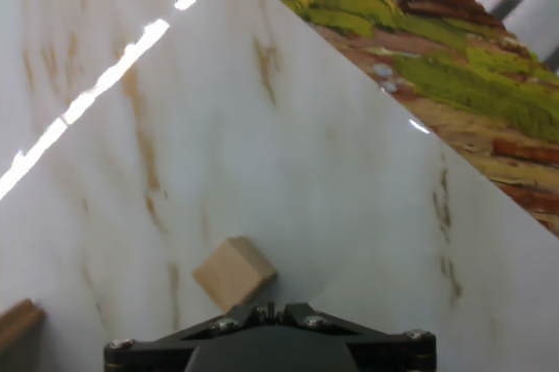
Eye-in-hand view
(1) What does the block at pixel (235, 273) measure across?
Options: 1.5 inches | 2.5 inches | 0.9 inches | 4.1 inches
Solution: 1.5 inches
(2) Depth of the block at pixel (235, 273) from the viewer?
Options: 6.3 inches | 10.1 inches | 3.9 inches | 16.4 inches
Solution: 10.1 inches
